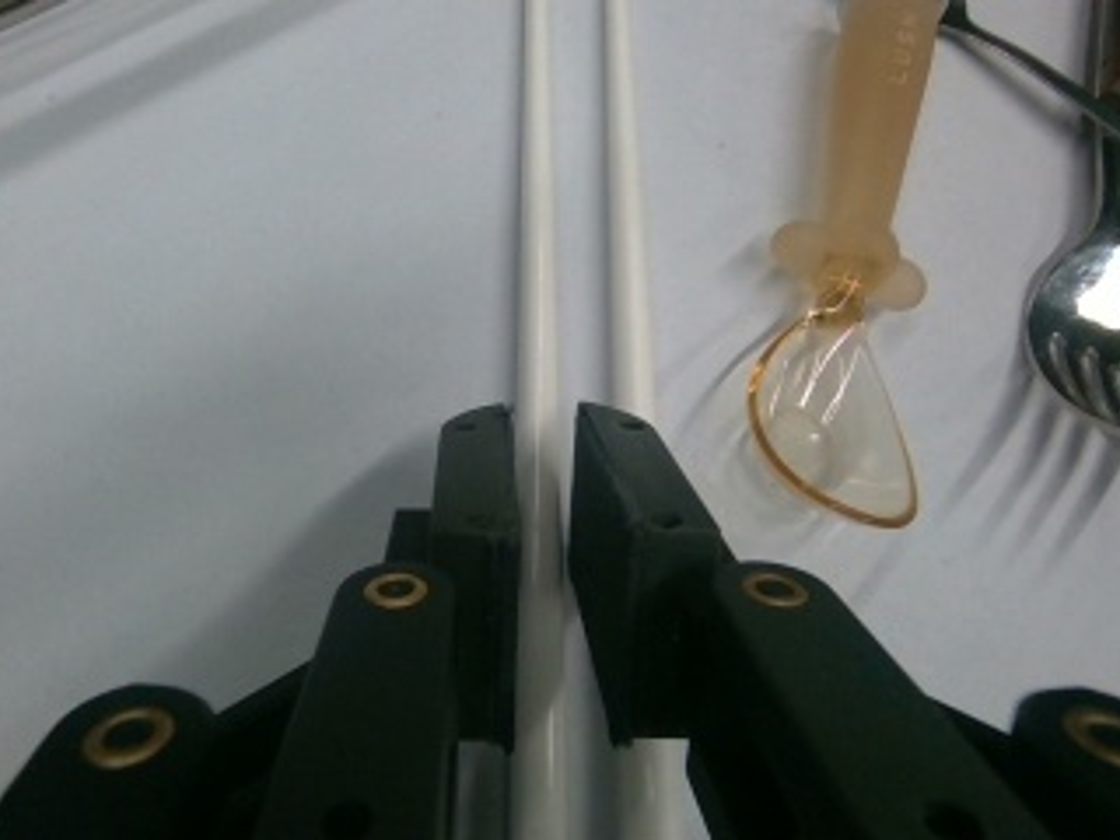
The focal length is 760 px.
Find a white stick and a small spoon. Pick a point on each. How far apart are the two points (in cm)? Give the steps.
White stick: pixel (537, 785), depth ~ 8.4 cm
Small spoon: pixel (820, 411), depth ~ 12.8 cm
Gap across the image ~ 6.7 cm
Depth gap = 12.8 - 8.4 = 4.4 cm
Straight-line distance = sqrt(gap across the image**2 + depth gap**2) = sqrt(6.7**2 + 4.4**2) = 8.0 cm
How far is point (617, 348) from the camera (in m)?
0.125
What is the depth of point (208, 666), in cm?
9.6
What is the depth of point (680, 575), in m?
0.070
